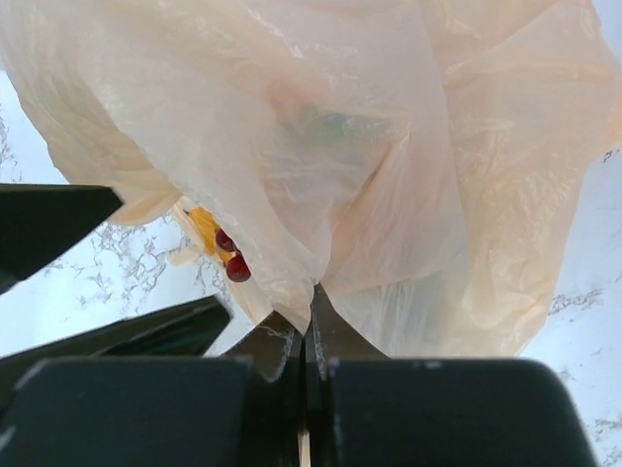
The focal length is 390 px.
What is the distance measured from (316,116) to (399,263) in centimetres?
10.1

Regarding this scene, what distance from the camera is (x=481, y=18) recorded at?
24.4 cm

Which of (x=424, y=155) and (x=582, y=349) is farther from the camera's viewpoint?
(x=582, y=349)

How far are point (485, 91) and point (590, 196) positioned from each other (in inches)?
4.35

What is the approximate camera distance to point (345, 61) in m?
0.211

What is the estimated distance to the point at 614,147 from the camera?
26.1cm

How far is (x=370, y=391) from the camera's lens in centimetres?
3.2

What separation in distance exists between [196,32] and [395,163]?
0.126 metres

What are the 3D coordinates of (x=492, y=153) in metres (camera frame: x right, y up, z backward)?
(0.118, 0.052, -0.249)

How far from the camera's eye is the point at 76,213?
0.544ft

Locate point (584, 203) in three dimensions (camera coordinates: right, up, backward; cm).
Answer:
(19.5, 2.1, -27.2)

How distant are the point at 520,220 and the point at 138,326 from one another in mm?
242

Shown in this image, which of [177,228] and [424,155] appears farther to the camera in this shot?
[177,228]

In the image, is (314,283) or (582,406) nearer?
(314,283)

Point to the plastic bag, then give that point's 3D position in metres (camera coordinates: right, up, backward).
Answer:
[391, 144], at (0.046, 0.051, -0.224)

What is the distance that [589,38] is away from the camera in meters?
0.244

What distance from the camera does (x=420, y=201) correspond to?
9.37 inches

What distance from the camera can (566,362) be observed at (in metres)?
0.282
